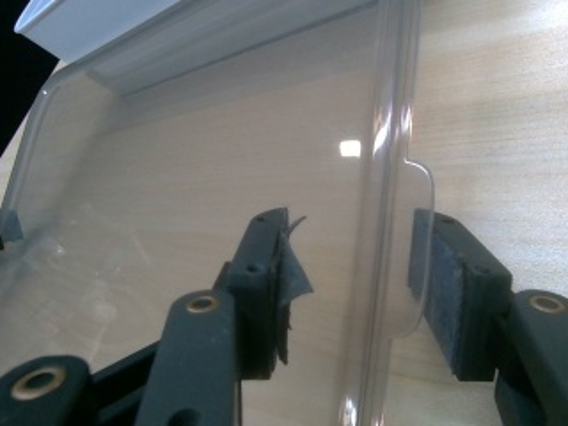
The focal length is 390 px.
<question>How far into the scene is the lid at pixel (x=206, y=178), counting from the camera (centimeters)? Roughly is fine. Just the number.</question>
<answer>21</answer>
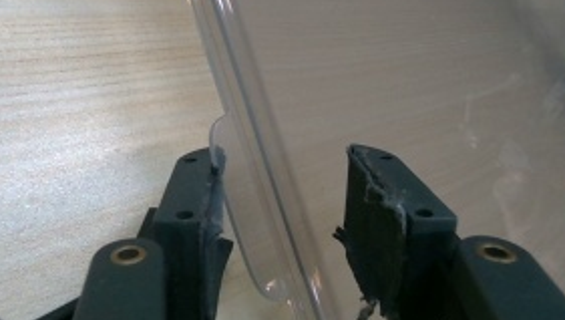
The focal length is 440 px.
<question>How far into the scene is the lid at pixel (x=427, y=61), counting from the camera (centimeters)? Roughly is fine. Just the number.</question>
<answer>22</answer>
